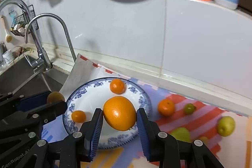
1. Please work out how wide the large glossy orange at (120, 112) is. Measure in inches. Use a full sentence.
The real width of the large glossy orange at (120, 112) is roughly 1.2 inches.
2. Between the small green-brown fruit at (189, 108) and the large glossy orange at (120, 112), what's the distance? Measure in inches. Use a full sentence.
The Euclidean distance from the small green-brown fruit at (189, 108) to the large glossy orange at (120, 112) measures 8.8 inches.
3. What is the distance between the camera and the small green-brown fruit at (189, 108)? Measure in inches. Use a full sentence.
The camera is separated from the small green-brown fruit at (189, 108) by 10.0 inches.
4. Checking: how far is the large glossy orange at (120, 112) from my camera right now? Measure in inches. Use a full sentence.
From the lens, the large glossy orange at (120, 112) is about 4.3 inches away.
